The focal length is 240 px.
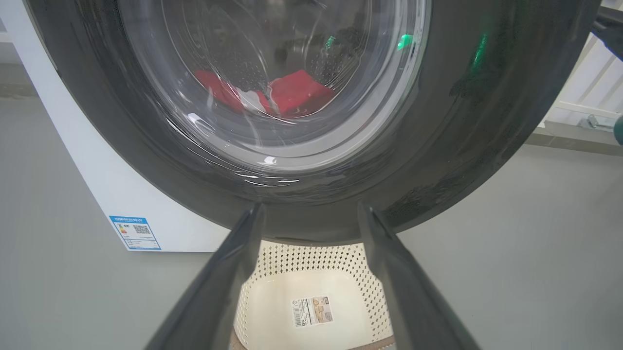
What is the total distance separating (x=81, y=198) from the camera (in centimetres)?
64.8

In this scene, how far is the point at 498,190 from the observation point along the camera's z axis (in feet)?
3.17

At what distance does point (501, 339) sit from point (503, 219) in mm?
464

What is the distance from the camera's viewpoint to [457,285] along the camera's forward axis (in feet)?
2.00

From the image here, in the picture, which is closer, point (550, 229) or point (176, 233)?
point (176, 233)

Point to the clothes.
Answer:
(297, 92)

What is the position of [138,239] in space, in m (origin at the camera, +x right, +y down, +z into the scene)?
(-0.376, 0.110, 0.500)

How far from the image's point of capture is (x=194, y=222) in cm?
47.8

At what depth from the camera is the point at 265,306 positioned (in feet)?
1.65

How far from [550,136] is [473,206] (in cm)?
99.3

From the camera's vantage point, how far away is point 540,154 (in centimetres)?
131.2

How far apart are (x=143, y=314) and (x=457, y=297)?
2.334 feet

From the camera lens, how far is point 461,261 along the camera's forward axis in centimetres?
66.7

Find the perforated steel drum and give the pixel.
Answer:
(238, 59)

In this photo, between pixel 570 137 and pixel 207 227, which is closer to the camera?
pixel 207 227

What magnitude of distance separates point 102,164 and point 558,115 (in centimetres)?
221.9

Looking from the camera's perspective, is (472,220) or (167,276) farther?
(472,220)

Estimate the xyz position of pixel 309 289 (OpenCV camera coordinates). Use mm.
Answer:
(-7, 231, 541)

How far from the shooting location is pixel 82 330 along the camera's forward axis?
42.2 centimetres
